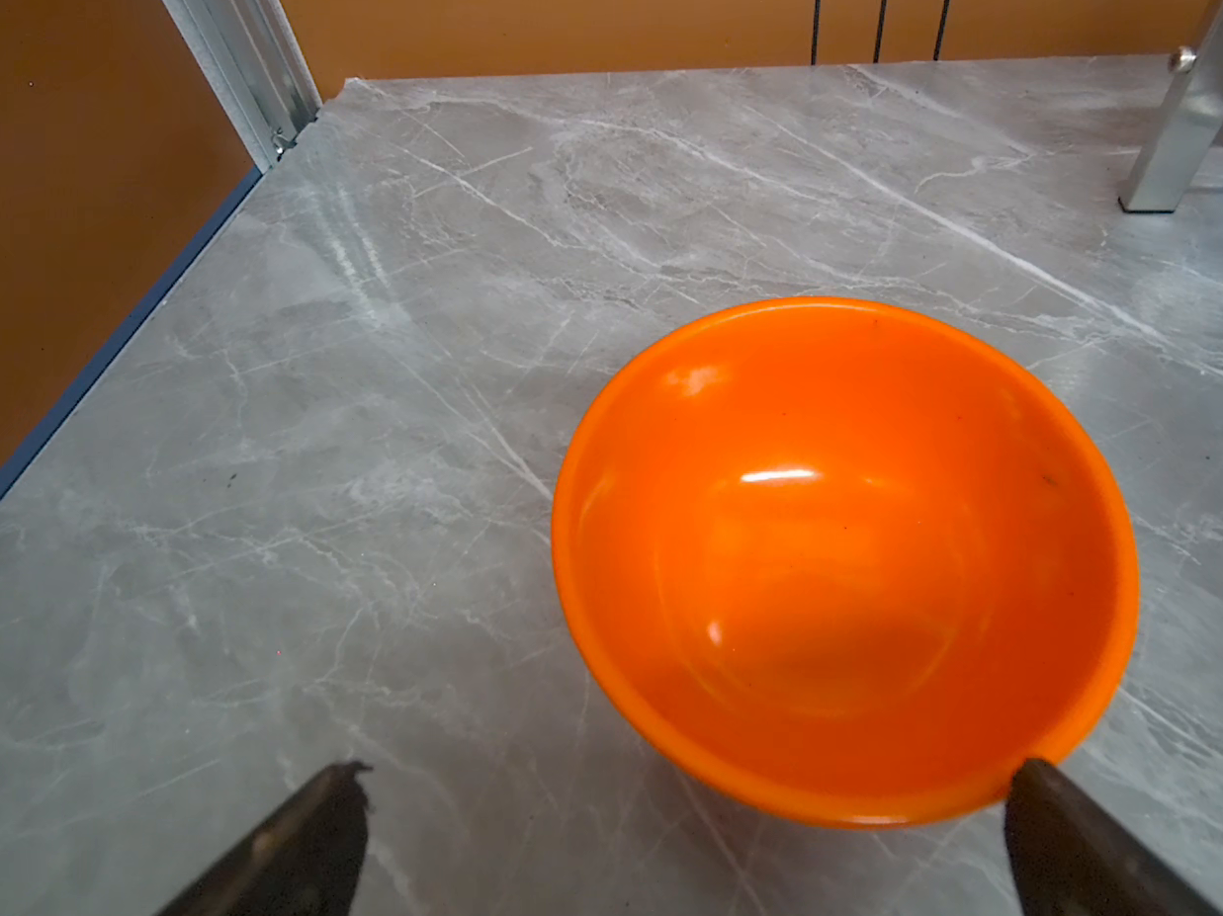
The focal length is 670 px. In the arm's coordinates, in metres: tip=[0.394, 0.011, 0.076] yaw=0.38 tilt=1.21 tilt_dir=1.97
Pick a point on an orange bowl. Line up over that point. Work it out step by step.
Orange bowl: pixel (839, 558)
Where the gripper would land: (703, 886)
Gap right in the image ≈ 0.035 m
Gap up in the image ≈ 0.059 m
Image right, in the arm's axes = (cos(yaw), sin(yaw)) = (cos(0.38), sin(0.38)) = (0.929, 0.371)
Image up, in the arm's axes = (-sin(yaw), cos(yaw)) = (-0.371, 0.929)
Move = gap right · image right + gap up · image up = 0.035 · (0.929, 0.371) + 0.059 · (-0.371, 0.929) = (0.011, 0.068) m
Goal = tip + move = (0.394, 0.011) + (0.011, 0.068) = (0.405, 0.079) m
Distance to move = √(0.011² + 0.068²) = 0.069 m
Already lined up (within 0.02 m)? 0.069 ≥ 0.02, so no
